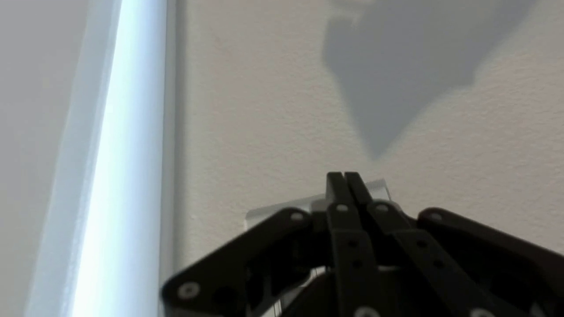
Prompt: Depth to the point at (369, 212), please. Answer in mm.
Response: About 125 mm

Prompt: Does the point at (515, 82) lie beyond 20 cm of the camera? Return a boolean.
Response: True

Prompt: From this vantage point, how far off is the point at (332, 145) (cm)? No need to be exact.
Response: About 27 cm

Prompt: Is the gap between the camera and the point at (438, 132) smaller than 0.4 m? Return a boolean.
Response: True

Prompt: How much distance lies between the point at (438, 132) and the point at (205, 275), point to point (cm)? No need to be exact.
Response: About 22 cm

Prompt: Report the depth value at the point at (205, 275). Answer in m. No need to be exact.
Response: About 0.09 m

